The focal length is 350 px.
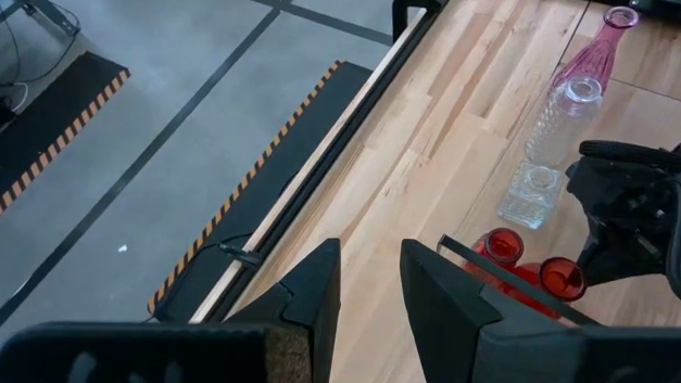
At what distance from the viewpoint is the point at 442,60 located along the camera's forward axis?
2.175 feet

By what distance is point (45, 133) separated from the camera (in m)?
2.042

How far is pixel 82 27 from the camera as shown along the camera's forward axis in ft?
8.086

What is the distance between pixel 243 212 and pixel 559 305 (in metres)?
1.432

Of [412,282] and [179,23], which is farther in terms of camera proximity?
[179,23]

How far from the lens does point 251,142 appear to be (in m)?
1.756

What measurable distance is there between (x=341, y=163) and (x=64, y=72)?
2.535 metres

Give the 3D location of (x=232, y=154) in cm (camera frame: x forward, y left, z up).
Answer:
(174.6, 53.2, 18.3)

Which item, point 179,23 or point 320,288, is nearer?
point 320,288

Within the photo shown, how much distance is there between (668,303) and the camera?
432 millimetres

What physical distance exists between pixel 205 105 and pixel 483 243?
6.137 feet

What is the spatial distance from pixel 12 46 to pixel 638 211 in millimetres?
3526

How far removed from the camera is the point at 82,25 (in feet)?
8.127

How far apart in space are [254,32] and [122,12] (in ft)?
3.655

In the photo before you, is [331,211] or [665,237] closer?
[665,237]

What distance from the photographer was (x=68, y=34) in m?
2.439

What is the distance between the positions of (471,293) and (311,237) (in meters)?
0.495

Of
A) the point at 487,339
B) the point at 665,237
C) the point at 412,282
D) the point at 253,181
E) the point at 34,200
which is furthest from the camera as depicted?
the point at 34,200

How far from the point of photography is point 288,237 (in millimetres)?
562

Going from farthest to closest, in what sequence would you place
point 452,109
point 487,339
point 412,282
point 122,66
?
point 122,66 → point 452,109 → point 412,282 → point 487,339

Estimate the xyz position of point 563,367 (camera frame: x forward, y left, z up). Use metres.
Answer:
(0.041, -0.026, -0.021)

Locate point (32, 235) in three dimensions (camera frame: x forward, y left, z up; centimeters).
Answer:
(175.1, 154.4, -22.3)

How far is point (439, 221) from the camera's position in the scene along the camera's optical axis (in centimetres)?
52.9
